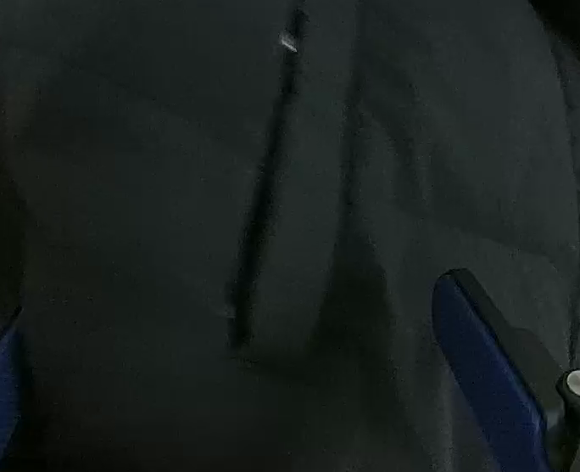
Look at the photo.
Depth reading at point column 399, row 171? It's roughly 145 mm from the lens.
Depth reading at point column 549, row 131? Maybe 217 mm.
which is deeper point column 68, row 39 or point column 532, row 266 Point column 532, row 266 is further.
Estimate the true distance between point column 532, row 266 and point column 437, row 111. roughly 83 mm
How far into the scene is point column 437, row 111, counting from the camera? It's roughly 159 mm from the lens.
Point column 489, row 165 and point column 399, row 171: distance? I get 52 mm.
